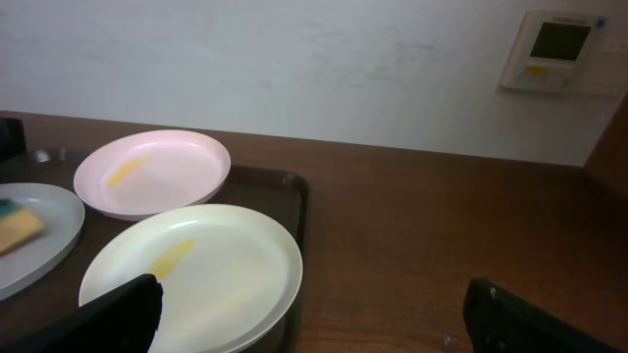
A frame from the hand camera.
Question: which is nearer, point (122, 24) or point (312, 335)
Answer: Pretty sure it's point (312, 335).

Question: what depth is point (419, 180) at
Answer: That's 52.4 cm.

Question: dist point (312, 335) to point (521, 57)?
Answer: Straight line: 56.1 cm.

Question: Work out how far point (594, 38) is from the camera's viewpoint.
Answer: Around 52.1 cm.

